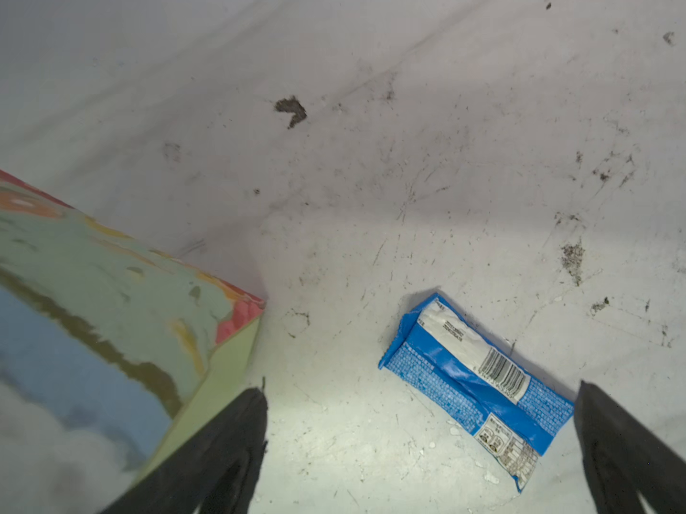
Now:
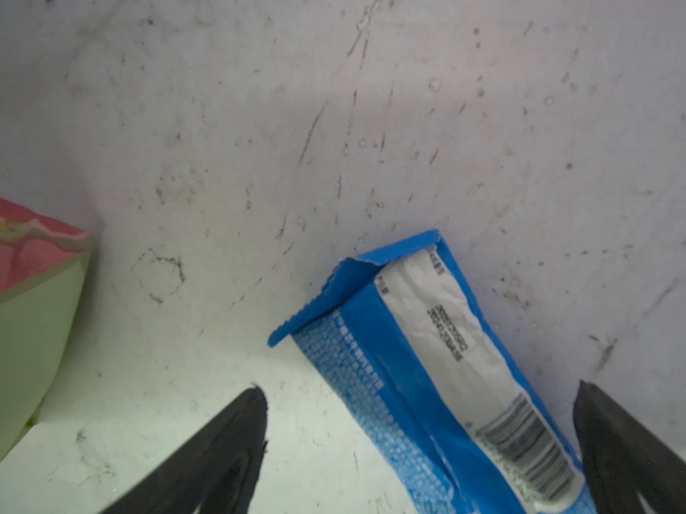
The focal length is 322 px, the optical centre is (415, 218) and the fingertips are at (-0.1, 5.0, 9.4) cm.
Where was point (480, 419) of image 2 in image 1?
[477, 364]
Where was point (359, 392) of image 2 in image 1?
[424, 375]
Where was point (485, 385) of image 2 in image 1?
[475, 348]
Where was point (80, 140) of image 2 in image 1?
[262, 255]
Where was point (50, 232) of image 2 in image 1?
[253, 300]
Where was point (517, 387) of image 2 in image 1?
[489, 346]
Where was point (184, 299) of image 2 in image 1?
[308, 335]
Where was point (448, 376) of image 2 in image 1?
[457, 349]
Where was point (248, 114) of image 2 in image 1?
[350, 244]
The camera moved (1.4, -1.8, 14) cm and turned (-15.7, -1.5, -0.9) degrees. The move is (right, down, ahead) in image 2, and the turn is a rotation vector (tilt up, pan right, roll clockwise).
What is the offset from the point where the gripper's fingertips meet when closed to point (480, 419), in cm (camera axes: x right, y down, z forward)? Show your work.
In image 1: (477, 364)
Lens distortion: small
With the camera's turn undone = (477, 364) rotated by (15.7, 1.5, 0.9) degrees = (479, 269)
Parallax in y = 269 − 419 = -150 px
Pixels from centre = 269 − 218 = 51 px
Depth = (focal length × move down − pixels from centre × move ahead) / parallax = (322 × (-1.8) − 51 × 14) / (-150) = (-579.6 − 714) / (-150) = -1293.6 / (-150) = 8.6 cm
Right of the camera ≈ 1.7 cm
Down from the camera ≈ 5.1 cm
From the fingertips = (right, down, depth) − fingertips = (1.7, 5.1, 8.6) − (-0.1, 5.0, 9.4) = (1.8, 0.1, -0.8) cm
If I closed now, would that point be between the fingertips? yes
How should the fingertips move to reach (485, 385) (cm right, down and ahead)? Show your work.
In image 1: (475, 348)
Lens distortion: small
With the camera's turn undone = (475, 348) rotated by (15.7, 1.5, 0.9) degrees = (478, 255)
Parallax in y = 255 − 385 = -130 px
Pixels from centre = 255 − 218 = 37 px
Depth = (focal length × move down − pixels from centre × move ahead) / parallax = (322 × (-1.8) − 37 × 14) / (-130) = (-579.6 − 518) / (-130) = -1097.6 / (-130) = 8.4 cm
Right of the camera ≈ 1.8 cm
Down from the camera ≈ 4.1 cm
From the fingertips = (right, down, depth) − fingertips = (1.8, 4.1, 8.4) − (-0.1, 5.0, 9.4) = (1.9, -0.9, -1.0) cm
If I closed now, would that point be between the fingertips? maybe
